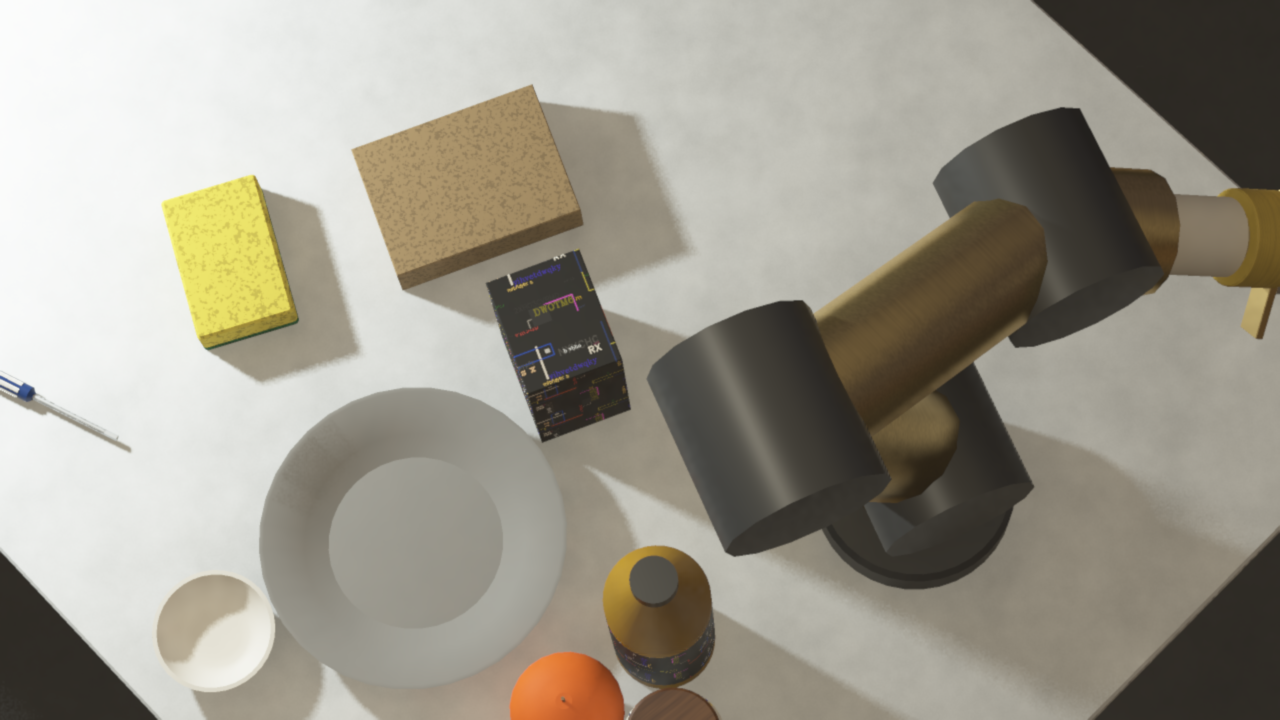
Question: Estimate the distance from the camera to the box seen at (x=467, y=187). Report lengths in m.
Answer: 2.11 m

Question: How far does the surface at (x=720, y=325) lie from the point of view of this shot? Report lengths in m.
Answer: 1.70 m

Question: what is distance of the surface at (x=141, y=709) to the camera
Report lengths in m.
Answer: 2.72 m

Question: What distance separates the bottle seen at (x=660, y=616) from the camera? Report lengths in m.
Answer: 1.89 m

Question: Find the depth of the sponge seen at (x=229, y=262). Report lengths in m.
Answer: 2.11 m

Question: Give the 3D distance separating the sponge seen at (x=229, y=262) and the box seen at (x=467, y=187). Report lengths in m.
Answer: 0.17 m

